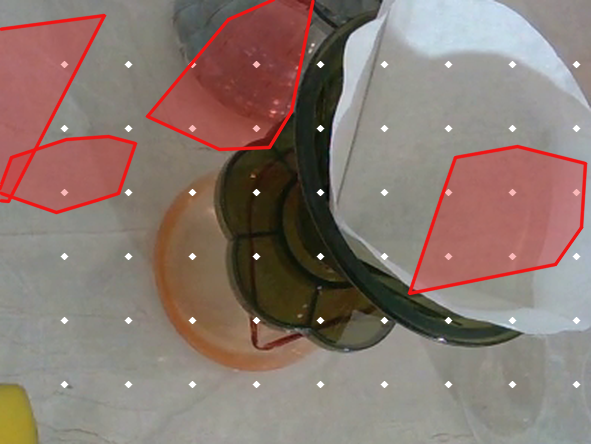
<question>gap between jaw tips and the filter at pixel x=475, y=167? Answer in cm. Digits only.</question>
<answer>13.5</answer>
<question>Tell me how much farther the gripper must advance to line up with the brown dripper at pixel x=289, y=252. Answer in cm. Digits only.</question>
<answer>12.2</answer>
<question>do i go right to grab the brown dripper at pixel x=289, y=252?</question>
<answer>No</answer>
